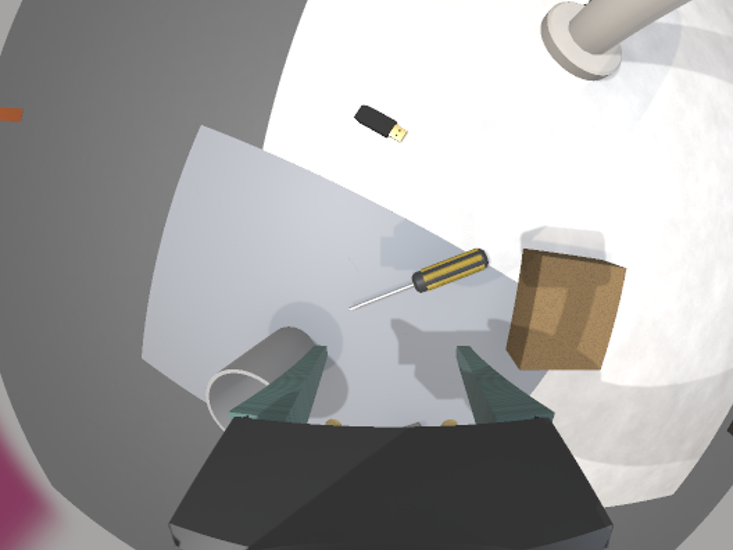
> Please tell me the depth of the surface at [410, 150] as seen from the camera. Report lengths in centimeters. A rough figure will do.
I'd estimate 26 cm.
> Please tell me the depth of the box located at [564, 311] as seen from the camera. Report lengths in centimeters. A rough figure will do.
I'd estimate 23 cm.
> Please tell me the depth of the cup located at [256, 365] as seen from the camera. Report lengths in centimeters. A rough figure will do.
I'd estimate 21 cm.
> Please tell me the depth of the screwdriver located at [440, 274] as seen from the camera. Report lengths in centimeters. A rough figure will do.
I'd estimate 26 cm.
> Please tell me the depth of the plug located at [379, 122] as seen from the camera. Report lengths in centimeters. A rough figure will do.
I'd estimate 25 cm.
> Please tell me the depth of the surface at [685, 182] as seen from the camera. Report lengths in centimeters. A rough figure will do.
I'd estimate 22 cm.
